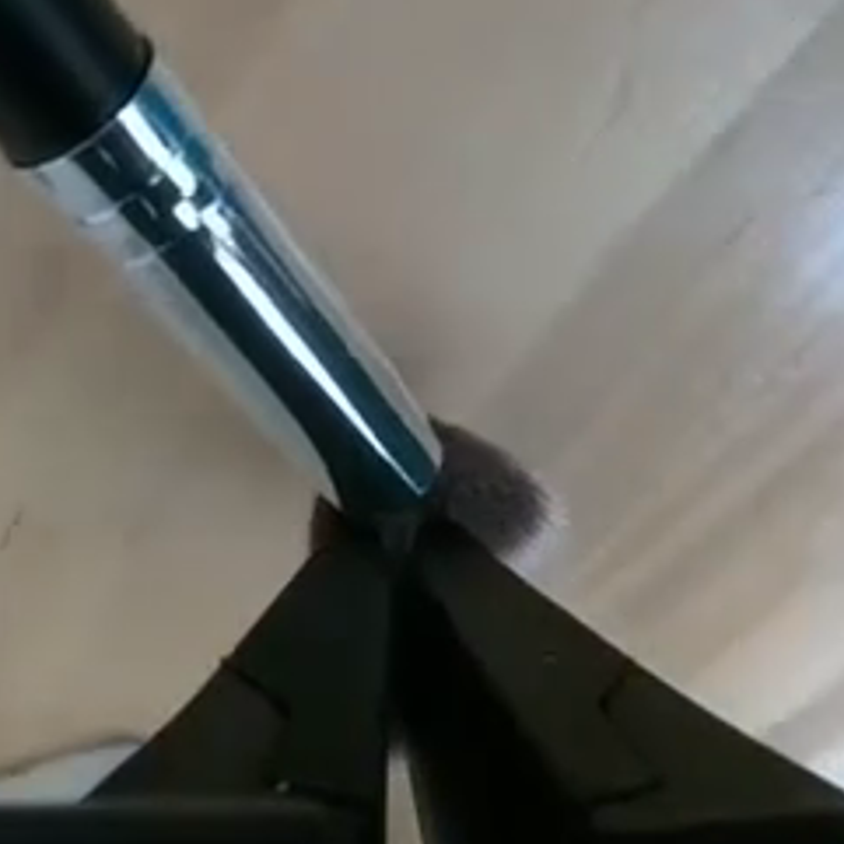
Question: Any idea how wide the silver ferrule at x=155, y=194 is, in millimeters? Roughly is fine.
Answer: 11 millimeters

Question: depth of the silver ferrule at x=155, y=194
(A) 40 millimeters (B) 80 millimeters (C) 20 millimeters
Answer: (B) 80 millimeters

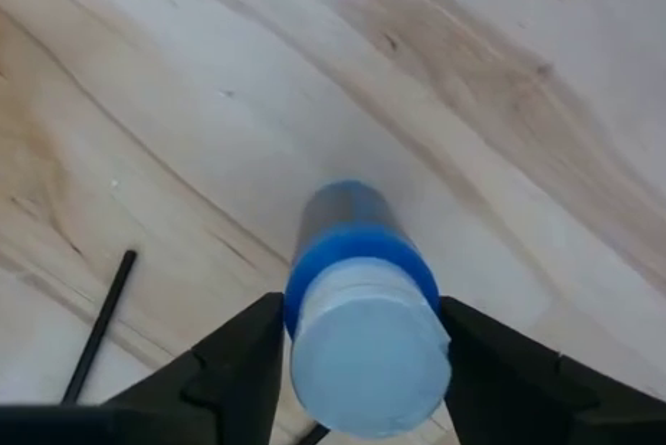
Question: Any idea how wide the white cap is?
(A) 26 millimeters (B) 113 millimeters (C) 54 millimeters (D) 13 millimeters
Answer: (A) 26 millimeters

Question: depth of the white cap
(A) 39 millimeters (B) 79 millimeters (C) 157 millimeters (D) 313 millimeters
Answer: (B) 79 millimeters

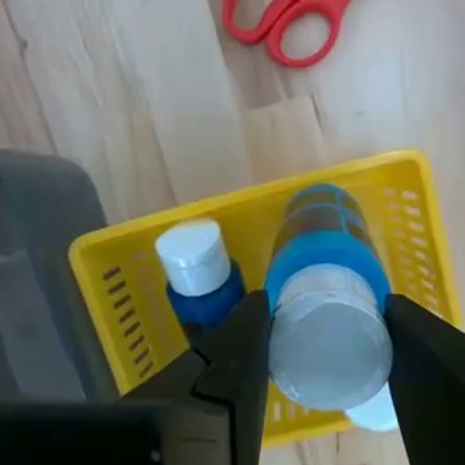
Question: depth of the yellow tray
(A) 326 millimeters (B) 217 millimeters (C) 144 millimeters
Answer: (B) 217 millimeters

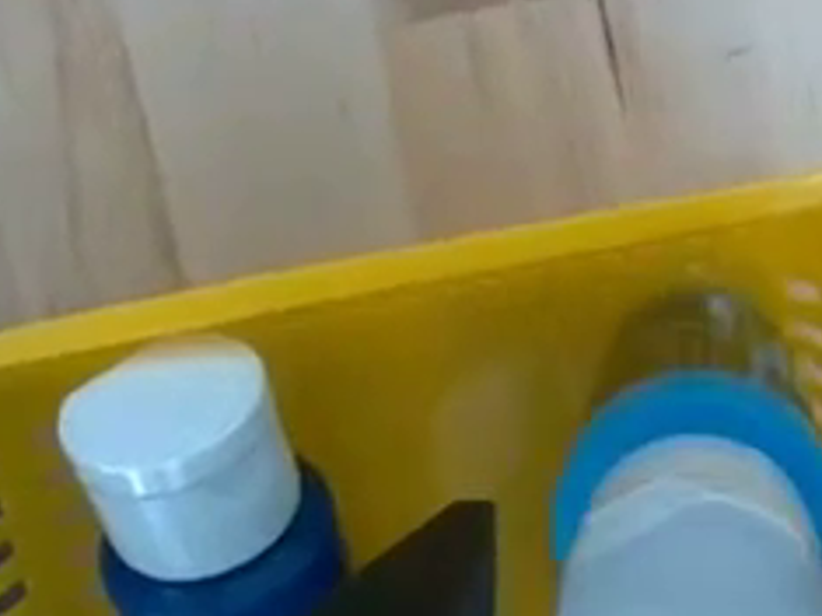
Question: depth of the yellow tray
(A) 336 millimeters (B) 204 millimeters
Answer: (B) 204 millimeters

